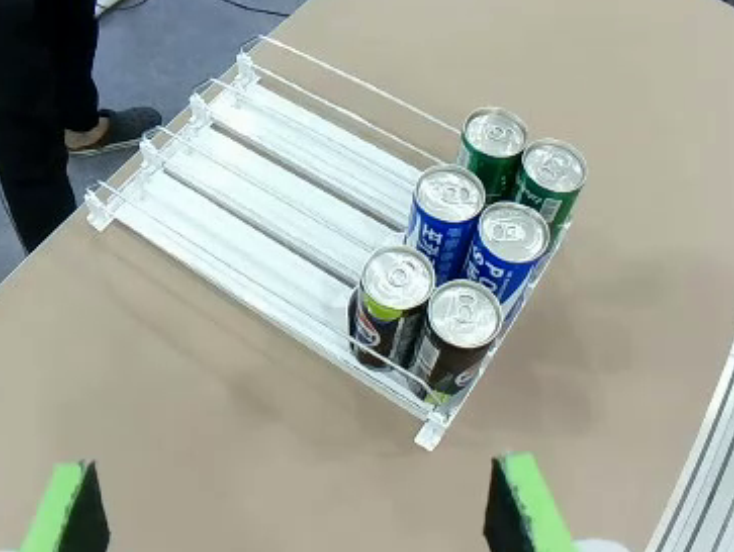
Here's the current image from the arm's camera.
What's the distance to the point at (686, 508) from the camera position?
683mm, roughly.
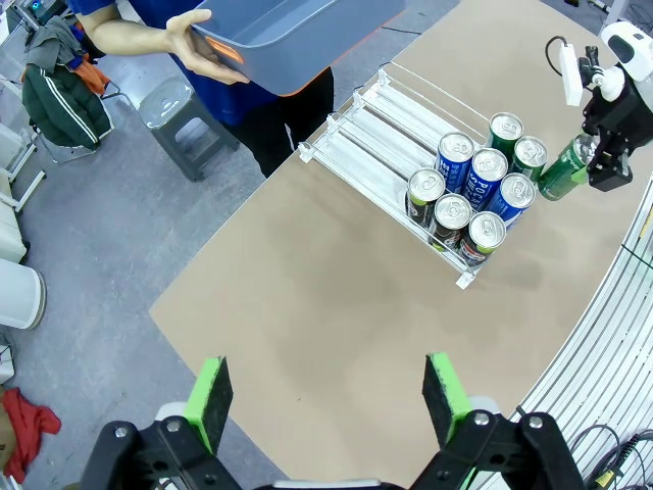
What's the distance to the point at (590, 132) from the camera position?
385mm, roughly.
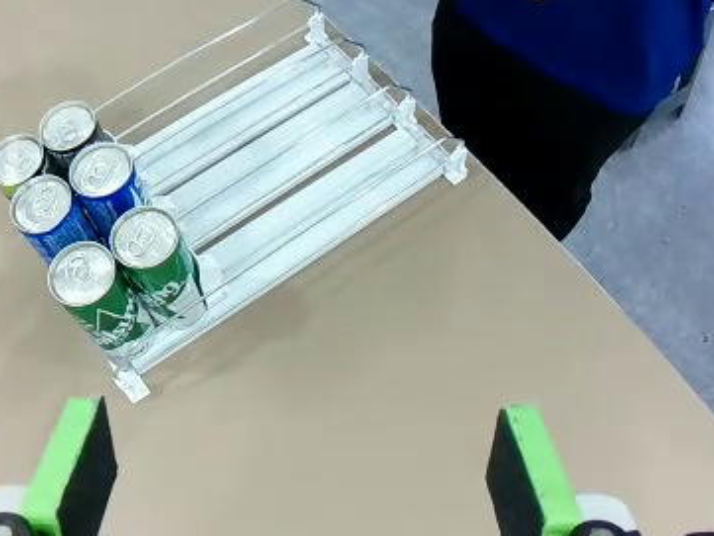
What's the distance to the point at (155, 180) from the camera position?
673mm, roughly.
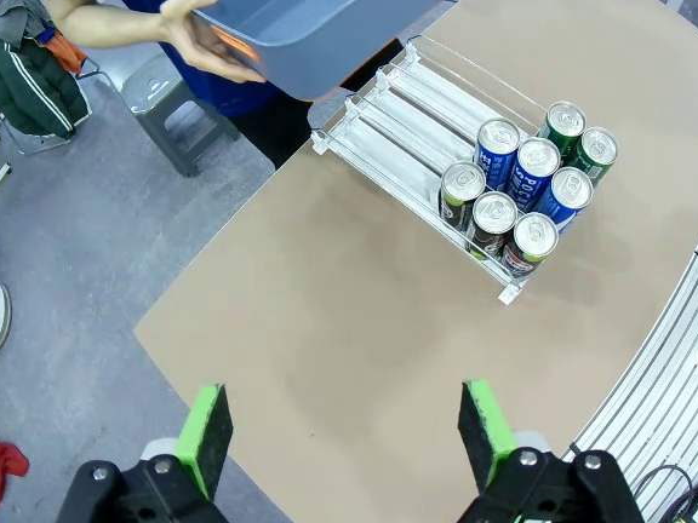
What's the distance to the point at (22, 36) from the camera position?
1351mm, roughly.
